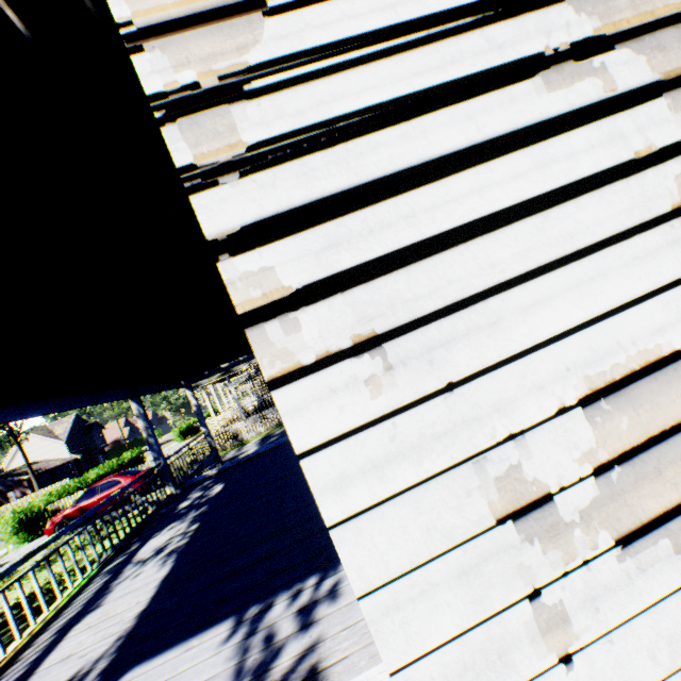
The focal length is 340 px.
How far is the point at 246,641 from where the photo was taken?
10.2ft

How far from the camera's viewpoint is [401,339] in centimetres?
110

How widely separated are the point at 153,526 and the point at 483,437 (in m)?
9.24

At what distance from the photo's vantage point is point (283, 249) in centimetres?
108

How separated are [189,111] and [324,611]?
375cm

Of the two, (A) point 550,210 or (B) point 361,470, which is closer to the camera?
(B) point 361,470

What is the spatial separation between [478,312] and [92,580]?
835 centimetres

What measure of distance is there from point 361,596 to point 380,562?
0.37 feet

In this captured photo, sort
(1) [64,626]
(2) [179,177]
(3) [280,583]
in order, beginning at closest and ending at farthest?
(2) [179,177], (3) [280,583], (1) [64,626]

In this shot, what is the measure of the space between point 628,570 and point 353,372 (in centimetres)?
113

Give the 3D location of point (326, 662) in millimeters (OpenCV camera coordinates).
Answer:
(-108, 2409, 2549)

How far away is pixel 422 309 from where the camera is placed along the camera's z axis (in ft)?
3.66

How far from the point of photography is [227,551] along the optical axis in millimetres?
5043

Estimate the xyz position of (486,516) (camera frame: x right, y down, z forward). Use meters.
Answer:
(0.47, 0.56, 1.09)

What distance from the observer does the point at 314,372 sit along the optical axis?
3.48 ft

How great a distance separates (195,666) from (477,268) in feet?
13.5

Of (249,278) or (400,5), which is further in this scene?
(400,5)

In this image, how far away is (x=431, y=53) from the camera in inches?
46.6

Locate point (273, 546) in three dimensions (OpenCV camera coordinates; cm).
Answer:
(-90, 279, 461)

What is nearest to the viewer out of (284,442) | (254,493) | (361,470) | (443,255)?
(361,470)

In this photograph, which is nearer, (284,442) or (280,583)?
(280,583)

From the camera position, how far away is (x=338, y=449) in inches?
41.4

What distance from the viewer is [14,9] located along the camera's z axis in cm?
106
